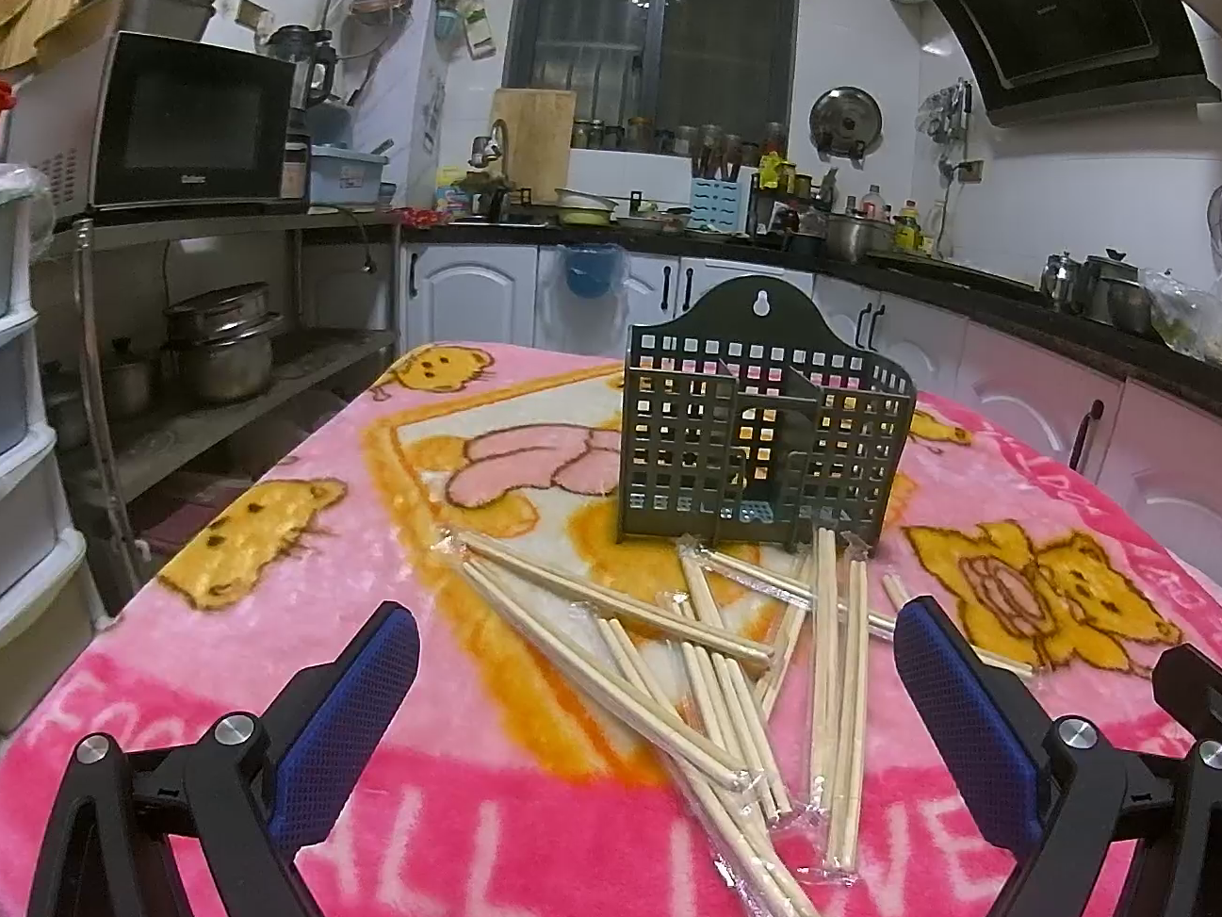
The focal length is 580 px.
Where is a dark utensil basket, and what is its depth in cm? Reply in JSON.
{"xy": [759, 429], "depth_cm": 34.7}
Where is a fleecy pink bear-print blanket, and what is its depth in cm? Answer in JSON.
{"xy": [503, 845], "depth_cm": 15.6}
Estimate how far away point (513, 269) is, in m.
1.60
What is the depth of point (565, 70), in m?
1.99
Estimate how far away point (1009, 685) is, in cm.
7.5
